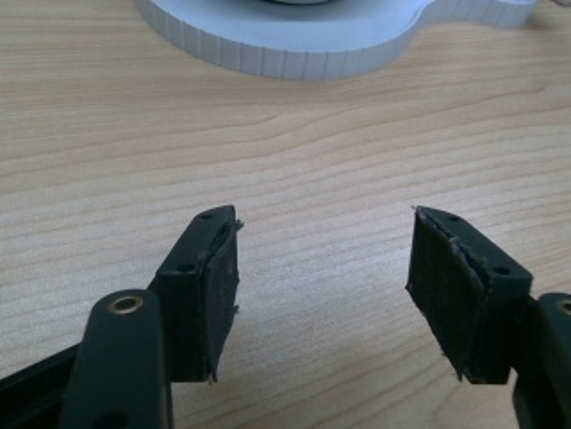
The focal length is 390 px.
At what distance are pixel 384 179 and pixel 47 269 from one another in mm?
126

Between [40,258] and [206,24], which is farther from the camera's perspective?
[206,24]

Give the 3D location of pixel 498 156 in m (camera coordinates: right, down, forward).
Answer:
(0.099, -0.027, 0.179)

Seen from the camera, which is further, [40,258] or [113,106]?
[113,106]

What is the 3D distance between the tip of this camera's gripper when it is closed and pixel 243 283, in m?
0.031

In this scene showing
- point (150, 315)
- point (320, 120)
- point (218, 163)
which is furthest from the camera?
point (320, 120)

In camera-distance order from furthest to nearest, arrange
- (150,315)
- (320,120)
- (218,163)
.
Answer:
(320,120)
(218,163)
(150,315)

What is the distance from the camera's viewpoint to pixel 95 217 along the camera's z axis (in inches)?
5.26

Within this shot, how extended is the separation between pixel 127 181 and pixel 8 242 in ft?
0.138

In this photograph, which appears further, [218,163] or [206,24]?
[206,24]

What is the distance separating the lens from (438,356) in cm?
12.2

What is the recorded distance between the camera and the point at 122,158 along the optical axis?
0.149m

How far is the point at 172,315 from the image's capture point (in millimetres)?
73

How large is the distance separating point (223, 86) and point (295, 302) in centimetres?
10.8

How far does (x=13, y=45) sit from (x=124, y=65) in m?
0.051

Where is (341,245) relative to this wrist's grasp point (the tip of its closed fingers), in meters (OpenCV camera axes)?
(0.010, 0.004, 0.027)

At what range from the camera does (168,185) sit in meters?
0.145

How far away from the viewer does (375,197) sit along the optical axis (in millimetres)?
155

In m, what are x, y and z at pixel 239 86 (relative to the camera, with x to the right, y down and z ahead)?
(-0.021, -0.060, 0.182)

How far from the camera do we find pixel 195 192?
0.475 ft

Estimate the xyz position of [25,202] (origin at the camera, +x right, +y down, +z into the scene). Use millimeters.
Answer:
(-89, -4, 133)

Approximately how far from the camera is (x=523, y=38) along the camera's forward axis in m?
0.245

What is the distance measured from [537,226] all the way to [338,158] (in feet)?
0.284

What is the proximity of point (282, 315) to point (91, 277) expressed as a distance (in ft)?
0.201

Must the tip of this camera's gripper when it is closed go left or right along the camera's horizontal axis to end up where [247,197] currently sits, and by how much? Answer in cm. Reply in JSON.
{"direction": "left", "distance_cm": 2.5}

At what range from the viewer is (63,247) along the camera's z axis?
0.126m

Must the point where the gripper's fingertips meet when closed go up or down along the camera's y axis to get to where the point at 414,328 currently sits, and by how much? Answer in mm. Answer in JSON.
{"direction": "down", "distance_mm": 30}
